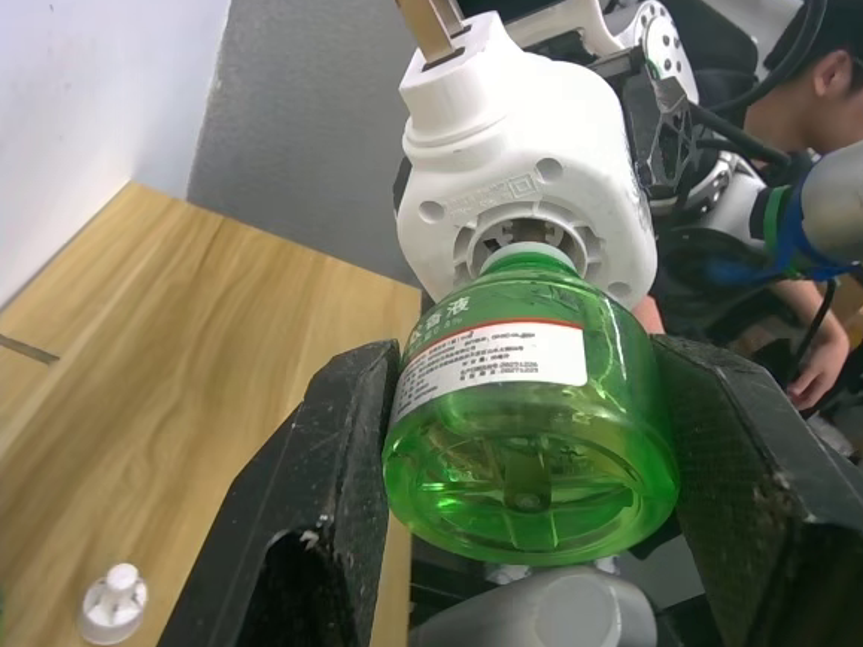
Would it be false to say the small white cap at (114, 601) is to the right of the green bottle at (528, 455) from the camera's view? Yes.
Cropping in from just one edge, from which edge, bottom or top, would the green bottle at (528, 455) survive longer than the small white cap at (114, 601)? Bottom.
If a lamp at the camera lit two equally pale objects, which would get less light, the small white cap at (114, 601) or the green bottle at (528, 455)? The small white cap.
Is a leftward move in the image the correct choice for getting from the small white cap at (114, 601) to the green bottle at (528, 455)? No.
